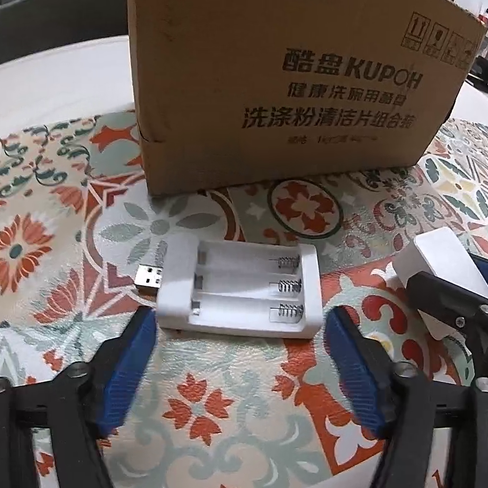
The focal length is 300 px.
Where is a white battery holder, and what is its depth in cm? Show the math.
Position in the image: (243, 288)
Edge pixels: (160, 280), (320, 294)
Span in the image = √((320 − 160)² + (294 − 280)²) = 161 px
Actual span ≈ 7.2 cm
Depth = focal length × actual span / span in the image = 300 × 7.2 / 161 = 13.4 cm
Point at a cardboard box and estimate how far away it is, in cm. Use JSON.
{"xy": [281, 57], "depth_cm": 12.0}
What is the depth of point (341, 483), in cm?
9.1
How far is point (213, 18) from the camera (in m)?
0.097
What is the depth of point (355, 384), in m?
0.078
